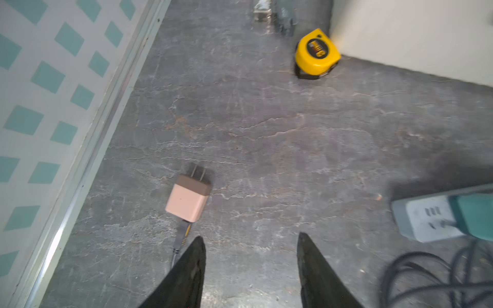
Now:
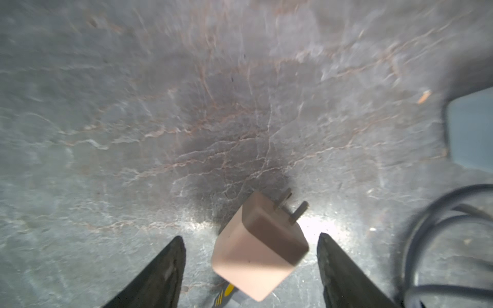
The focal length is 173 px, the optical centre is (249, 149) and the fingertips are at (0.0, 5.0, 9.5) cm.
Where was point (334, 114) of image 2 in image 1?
[336, 199]
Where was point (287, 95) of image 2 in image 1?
[313, 187]
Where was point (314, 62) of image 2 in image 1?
[326, 174]
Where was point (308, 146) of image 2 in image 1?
[323, 213]
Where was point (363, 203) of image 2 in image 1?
[354, 252]
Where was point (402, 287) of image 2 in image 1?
out of view
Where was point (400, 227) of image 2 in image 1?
[379, 273]
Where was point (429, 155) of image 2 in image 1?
[387, 229]
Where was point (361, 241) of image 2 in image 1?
[356, 278]
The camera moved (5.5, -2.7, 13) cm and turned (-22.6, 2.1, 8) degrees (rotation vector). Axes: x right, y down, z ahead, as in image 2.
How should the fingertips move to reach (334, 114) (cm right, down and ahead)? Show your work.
Same point in image 1: (336, 199)
Lens distortion: small
Without the rotation = (336, 199) rotated by (22.6, -2.1, -8) degrees = (328, 118)
Parallax in x = 328 - 334 = -6 px, too small to triangulate
Estimated depth ≈ 11.1 cm
Right of the camera ≈ 5.5 cm
Down from the camera ≈ -2.1 cm
From the fingertips = (right, down, depth) - fingertips = (5.5, -2.1, 11.1) - (0.0, 5.0, 9.5) = (5.5, -7.1, 1.6) cm
Would closing now pinch that exact spot? no
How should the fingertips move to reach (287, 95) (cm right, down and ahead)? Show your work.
Same point in image 1: (313, 187)
Lens distortion: small
Without the rotation = (313, 187) rotated by (22.6, -2.1, -8) degrees = (306, 109)
Parallax in x = 306 - 287 = 19 px
Pixels from centre = 306 - 249 = 57 px
Depth = (focal length · move right - pixels from centre · move ahead) / parallax = (173 · 5.5 - 57 · 13) / 19 = (951.5 - 741) / 19 = 210.5 / 19 = 11.1 cm
Right of the camera ≈ 2.5 cm
Down from the camera ≈ -3.3 cm
From the fingertips = (right, down, depth) - fingertips = (2.5, -3.3, 11.1) - (0.0, 5.0, 9.5) = (2.5, -8.3, 1.6) cm
Would closing now pinch that exact spot? no
